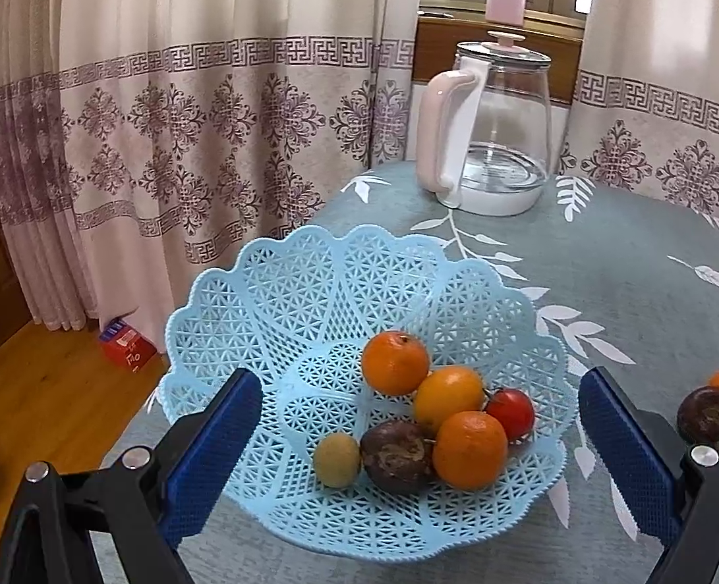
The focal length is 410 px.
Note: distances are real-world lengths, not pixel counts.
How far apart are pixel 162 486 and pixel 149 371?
1295 millimetres

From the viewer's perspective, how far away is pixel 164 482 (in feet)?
0.23

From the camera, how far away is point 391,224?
40.6cm

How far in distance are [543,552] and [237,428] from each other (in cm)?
16.5

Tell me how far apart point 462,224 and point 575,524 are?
324 mm

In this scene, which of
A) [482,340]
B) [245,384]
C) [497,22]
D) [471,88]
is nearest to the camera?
[245,384]

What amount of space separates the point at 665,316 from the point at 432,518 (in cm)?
28.5

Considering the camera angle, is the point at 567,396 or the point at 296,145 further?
the point at 296,145

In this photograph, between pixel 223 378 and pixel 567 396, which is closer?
pixel 567 396

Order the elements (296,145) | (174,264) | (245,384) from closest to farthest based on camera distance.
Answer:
1. (245,384)
2. (296,145)
3. (174,264)

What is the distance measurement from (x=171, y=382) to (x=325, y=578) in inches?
4.51

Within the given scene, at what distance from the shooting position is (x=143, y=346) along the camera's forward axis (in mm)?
1191

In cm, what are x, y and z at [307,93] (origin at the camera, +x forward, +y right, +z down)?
(61.8, -9.5, -32.8)

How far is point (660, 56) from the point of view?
412mm

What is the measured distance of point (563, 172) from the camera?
21.82 inches

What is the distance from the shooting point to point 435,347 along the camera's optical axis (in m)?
0.27

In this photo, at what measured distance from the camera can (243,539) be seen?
0.543 feet

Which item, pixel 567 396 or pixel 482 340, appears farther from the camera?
pixel 482 340

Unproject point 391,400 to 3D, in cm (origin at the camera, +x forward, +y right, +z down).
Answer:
(24.0, 1.8, 6.6)

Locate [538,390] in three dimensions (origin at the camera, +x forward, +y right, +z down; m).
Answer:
(0.212, 0.101, 0.059)

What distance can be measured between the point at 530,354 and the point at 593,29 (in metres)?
0.50

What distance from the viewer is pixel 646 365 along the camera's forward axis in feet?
0.83

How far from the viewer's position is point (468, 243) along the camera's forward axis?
0.38 m
